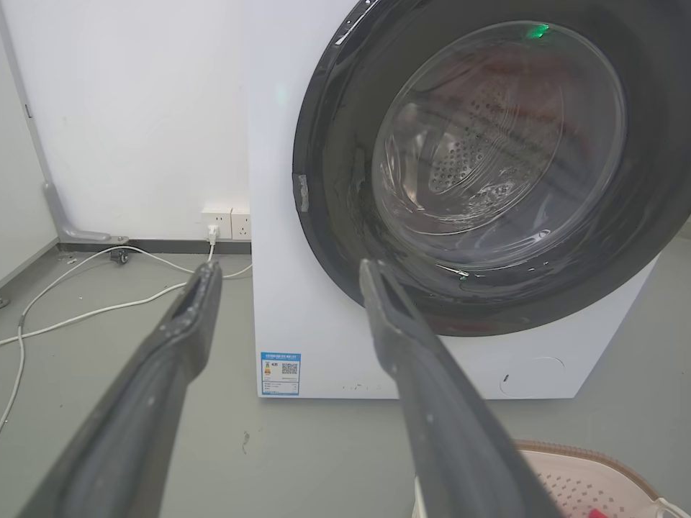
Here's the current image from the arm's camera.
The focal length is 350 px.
| depth of the spot at (316,357) | 62 centimeters |
| camera range to the spot at (55,234) | 103 centimeters |
| the spot at (276,379) z distance from camera | 64 centimeters |
| depth at the spot at (343,362) | 63 centimeters |
| the spot at (310,115) distance to camera | 38 centimeters |
| Distance (the spot at (55,234), the spot at (316,357)) | 102 centimeters |
| the spot at (501,386) depth | 71 centimeters |
